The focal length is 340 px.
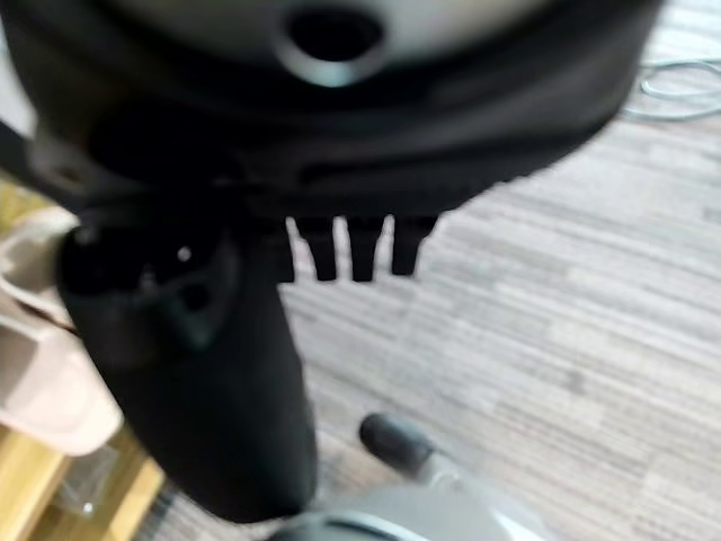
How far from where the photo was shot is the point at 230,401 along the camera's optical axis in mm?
65

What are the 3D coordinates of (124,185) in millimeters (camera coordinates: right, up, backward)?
(-36, 15, -52)

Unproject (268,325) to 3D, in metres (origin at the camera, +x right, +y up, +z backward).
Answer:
(-0.018, -0.009, -0.069)

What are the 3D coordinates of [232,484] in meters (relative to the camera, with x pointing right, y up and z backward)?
(-0.028, -0.044, -0.075)

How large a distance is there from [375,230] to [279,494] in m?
0.079

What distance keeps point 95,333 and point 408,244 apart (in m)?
0.098

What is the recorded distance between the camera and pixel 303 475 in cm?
8.7

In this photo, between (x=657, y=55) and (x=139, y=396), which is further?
(x=657, y=55)

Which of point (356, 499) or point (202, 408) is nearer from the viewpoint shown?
point (202, 408)

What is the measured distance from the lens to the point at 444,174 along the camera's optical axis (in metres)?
0.055

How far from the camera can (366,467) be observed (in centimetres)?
51.3

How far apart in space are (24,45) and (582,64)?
0.069m

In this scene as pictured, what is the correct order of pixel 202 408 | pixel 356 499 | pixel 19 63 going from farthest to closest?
1. pixel 356 499
2. pixel 202 408
3. pixel 19 63

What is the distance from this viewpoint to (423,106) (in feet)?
0.152

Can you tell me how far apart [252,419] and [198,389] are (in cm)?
1.4

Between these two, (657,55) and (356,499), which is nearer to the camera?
(356,499)

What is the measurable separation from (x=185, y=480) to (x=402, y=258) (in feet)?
0.330

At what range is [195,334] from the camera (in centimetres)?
5.7

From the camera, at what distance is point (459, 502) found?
142 millimetres

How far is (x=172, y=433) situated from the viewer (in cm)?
6.5

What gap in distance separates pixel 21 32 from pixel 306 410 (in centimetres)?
8.1

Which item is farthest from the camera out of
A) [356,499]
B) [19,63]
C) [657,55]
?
[657,55]

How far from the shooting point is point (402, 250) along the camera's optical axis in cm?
13.3
